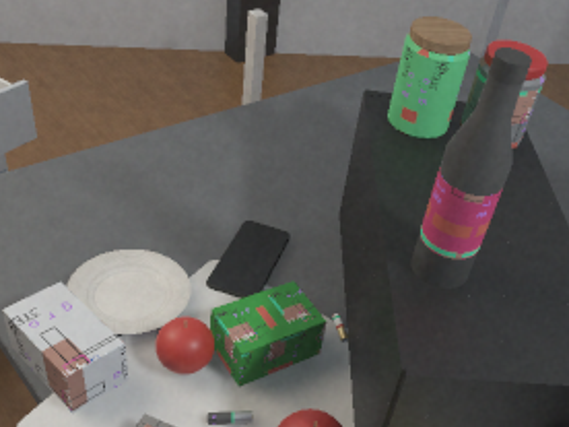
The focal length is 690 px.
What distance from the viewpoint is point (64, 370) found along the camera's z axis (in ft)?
2.402

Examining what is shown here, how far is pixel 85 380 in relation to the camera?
2.464 ft

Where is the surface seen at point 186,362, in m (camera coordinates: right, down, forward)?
(-0.111, 0.169, 0.786)

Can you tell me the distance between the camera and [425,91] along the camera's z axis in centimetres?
83.8

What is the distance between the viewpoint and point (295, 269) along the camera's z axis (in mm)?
986

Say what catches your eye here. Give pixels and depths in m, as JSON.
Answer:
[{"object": "box", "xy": [67, 345], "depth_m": 0.758}, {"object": "plate", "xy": [132, 289], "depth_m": 0.917}]

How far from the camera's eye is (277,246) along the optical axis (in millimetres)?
1006

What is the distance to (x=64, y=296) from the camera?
0.814m

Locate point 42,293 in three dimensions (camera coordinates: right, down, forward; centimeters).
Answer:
(-27.6, 9.3, 81.3)

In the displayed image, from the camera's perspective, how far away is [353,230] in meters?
0.931

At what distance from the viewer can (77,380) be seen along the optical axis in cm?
74.1
